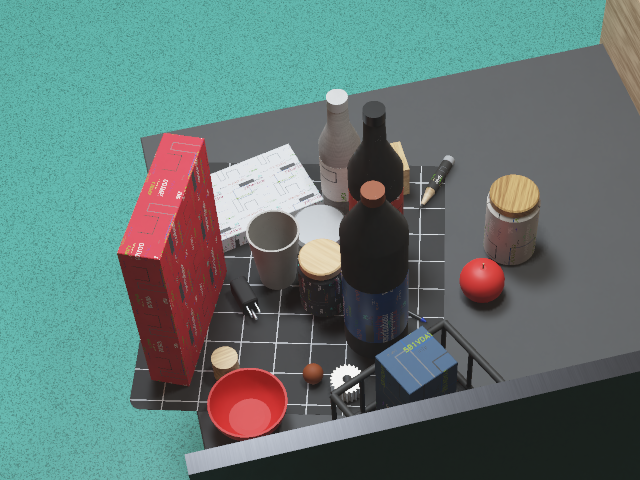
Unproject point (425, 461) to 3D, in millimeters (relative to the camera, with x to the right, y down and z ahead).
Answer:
(94, 198, 1229)

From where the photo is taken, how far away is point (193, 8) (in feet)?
10.913

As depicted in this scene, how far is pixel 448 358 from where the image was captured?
164.3 cm

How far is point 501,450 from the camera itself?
124.6cm

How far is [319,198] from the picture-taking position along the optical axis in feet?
6.650

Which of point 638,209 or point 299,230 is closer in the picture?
point 299,230

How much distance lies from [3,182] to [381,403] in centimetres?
154.5

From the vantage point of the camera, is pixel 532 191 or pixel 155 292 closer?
pixel 155 292

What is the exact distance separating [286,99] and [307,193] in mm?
1124

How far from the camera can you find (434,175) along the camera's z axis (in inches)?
81.20

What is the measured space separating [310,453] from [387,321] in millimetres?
662

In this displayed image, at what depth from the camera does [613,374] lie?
3.902 ft

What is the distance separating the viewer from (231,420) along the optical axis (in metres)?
1.835

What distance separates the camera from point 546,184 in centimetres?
206.2

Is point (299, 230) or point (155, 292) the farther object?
point (299, 230)

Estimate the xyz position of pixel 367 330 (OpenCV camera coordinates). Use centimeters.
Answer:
(6.3, 12.1, 183.5)

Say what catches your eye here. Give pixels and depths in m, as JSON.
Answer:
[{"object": "bottle", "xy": [336, 150], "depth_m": 1.924}, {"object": "cup", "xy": [274, 237], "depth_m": 1.958}]

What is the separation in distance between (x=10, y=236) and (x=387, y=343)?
4.290 feet
